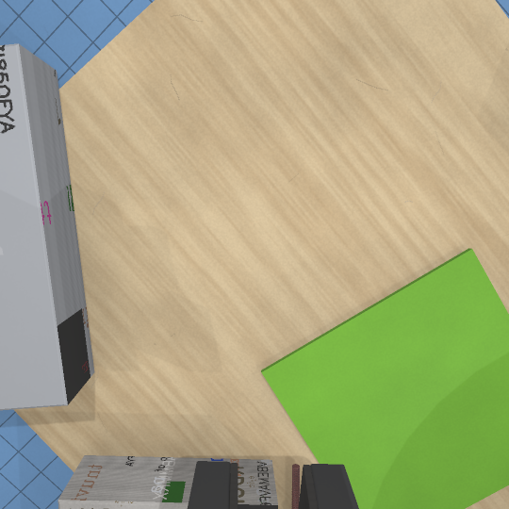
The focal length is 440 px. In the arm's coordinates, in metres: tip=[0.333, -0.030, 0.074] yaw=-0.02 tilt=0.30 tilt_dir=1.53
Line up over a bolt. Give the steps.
Bolt: at (295, 485)
Where the gripper would land: (260, 415)
Offset right in the picture ~ 0.014 m
Offset up in the picture ~ -0.027 m
Picture right, in the arm's axes = (cos(yaw), sin(yaw)) = (cos(-0.02), sin(-0.02)) = (1.000, -0.020)
Picture up, in the arm's axes = (-sin(yaw), cos(yaw)) = (0.020, 1.000)
Move = offset right * picture right + offset up * picture up = 0.014 * (1.000, -0.020) + (-0.027) * (0.020, 1.000) = (0.013, -0.027) m
New position = tip + move = (0.333, -0.030) + (0.013, -0.027) = (0.346, -0.057) m
Distance to move = sqrt(0.013**2 + (-0.027)**2) = 0.030 m
Lined up before the move (within 0.02 m)? 0.030 >= 0.02, so no
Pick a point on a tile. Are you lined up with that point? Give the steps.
Tile: at (425, 395)
Where the gripper would land: (260, 415)
Offset right in the picture ~ 0.061 m
Offset up in the picture ~ 0.010 m
Picture right, in the arm's axes = (cos(yaw), sin(yaw)) = (cos(-0.02), sin(-0.02)) = (1.000, -0.020)
Picture up, in the arm's axes = (-sin(yaw), cos(yaw)) = (0.020, 1.000)
Move = offset right * picture right + offset up * picture up = 0.061 * (1.000, -0.020) + 0.010 * (0.020, 1.000) = (0.061, 0.009) m
New position = tip + move = (0.333, -0.030) + (0.061, 0.009) = (0.394, -0.021) m
Distance to move = sqrt(0.061**2 + 0.009**2) = 0.062 m
Lined up (within 0.02 m)? 0.062 >= 0.02, so no
